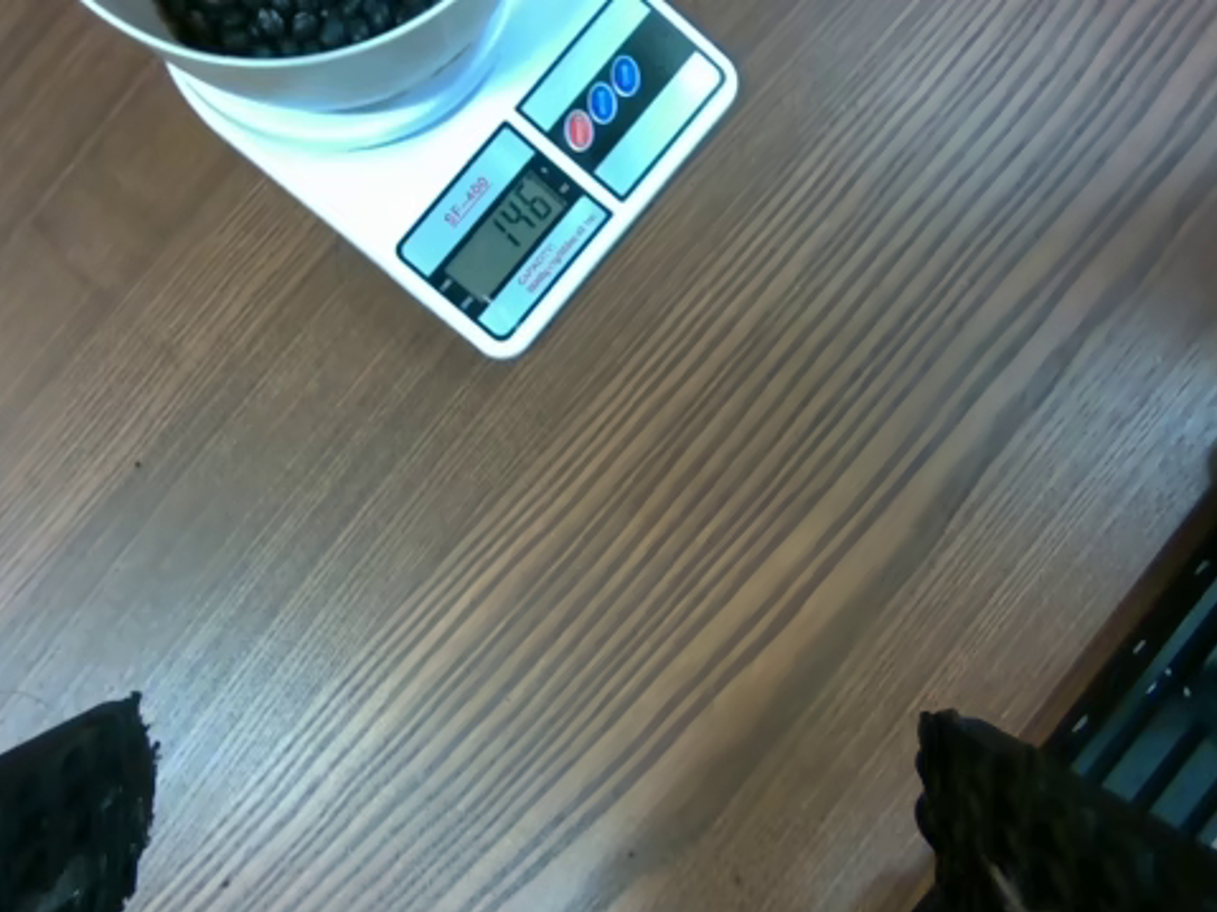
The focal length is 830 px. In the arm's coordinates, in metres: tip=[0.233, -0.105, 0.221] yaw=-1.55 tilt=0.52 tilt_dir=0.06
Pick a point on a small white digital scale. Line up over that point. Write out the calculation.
Small white digital scale: pixel (486, 179)
Where the gripper would land: (567, 582)
Gap right in the picture ≈ -0.032 m
Gap up in the picture ≈ 0.155 m
Picture right, in the arm's axes = (cos(yaw), sin(yaw)) = (cos(-1.55), sin(-1.55)) = (0.021, -1.000)
Picture up, in the arm's axes = (-sin(yaw), cos(yaw)) = (1.000, 0.021)
Move = gap right * picture right + gap up * picture up = -0.032 * (0.021, -1.000) + 0.155 * (1.000, 0.021) = (0.154, 0.035) m
New position = tip + move = (0.233, -0.105) + (0.154, 0.035) = (0.387, -0.070) m
Distance to move = sqrt(0.154^2 + 0.035^2) = 0.158 m
Lined up before the move (within 0.02 m)? 0.158 >= 0.02, so no
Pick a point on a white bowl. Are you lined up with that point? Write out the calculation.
White bowl: pixel (334, 80)
Where the gripper would land: (567, 582)
Gap right in the picture ≈ -0.072 m
Gap up in the picture ≈ 0.160 m
Picture right, in the arm's axes = (cos(yaw), sin(yaw)) = (cos(-1.55), sin(-1.55)) = (0.021, -1.000)
Picture up, in the arm's axes = (-sin(yaw), cos(yaw)) = (1.000, 0.021)
Move = gap right * picture right + gap up * picture up = -0.072 * (0.021, -1.000) + 0.160 * (1.000, 0.021) = (0.158, 0.075) m
New position = tip + move = (0.233, -0.105) + (0.158, 0.075) = (0.391, -0.030) m
Distance to move = sqrt(0.158^2 + 0.075^2) = 0.175 m
Lined up (within 0.02 m)? 0.175 >= 0.02, so no
